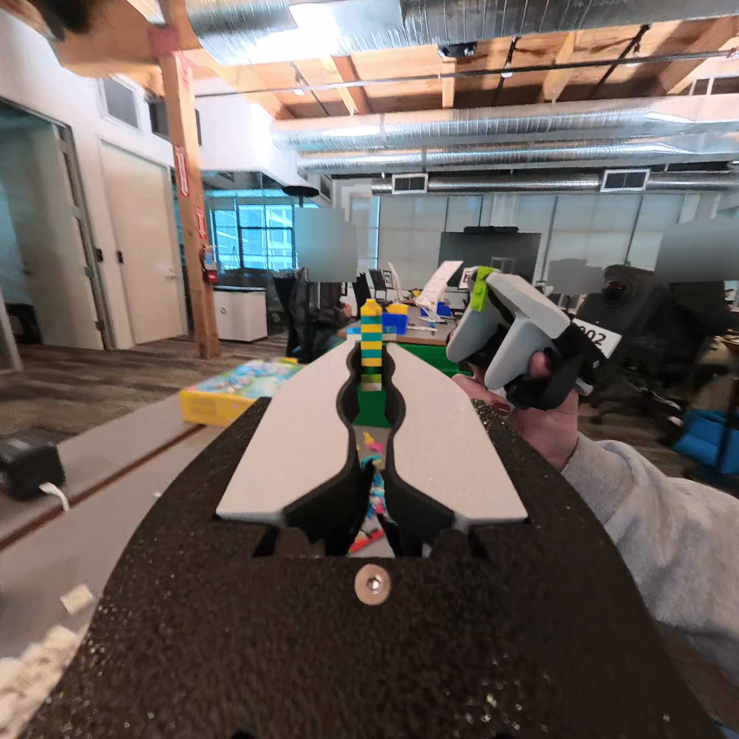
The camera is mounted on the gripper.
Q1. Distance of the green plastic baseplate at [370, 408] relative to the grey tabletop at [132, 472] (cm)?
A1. 38.4 centimetres

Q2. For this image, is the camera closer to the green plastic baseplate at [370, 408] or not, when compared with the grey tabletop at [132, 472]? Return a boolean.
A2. false

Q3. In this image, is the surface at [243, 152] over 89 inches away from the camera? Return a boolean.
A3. true

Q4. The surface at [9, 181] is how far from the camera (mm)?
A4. 3427 millimetres

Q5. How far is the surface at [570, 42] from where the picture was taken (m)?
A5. 3.049 metres

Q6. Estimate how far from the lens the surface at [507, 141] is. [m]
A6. 4.466 metres

